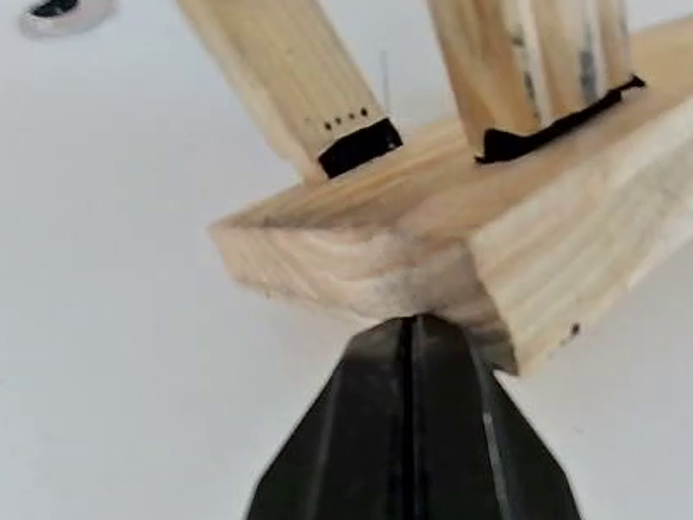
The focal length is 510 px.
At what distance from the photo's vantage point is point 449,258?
79 millimetres

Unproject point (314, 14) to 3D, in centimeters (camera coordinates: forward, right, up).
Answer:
(16.9, -0.9, 7.6)

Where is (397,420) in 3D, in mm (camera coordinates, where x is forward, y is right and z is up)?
(62, 6, -20)

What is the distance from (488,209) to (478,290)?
1.3 cm

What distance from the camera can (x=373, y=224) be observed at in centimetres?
9.5

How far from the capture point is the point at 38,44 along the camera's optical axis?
34.1 centimetres

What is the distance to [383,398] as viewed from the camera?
0.215 ft

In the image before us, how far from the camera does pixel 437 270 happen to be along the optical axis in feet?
0.27

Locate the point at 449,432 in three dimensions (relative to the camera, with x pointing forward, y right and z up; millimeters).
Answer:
(61, 13, -21)

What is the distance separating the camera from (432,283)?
0.08 meters

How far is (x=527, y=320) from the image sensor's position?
81 millimetres

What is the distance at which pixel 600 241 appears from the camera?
8.7 cm

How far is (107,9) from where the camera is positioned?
0.36 m
